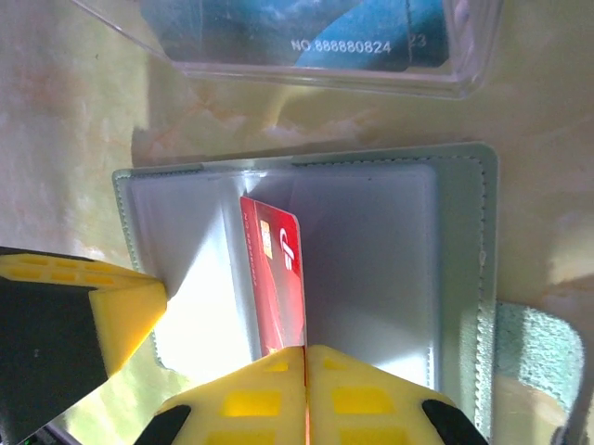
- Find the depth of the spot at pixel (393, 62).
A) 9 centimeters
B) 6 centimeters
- A) 9 centimeters
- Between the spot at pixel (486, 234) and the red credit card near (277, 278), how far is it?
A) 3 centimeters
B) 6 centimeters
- B) 6 centimeters
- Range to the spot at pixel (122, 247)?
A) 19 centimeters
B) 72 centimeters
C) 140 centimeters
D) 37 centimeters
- A) 19 centimeters
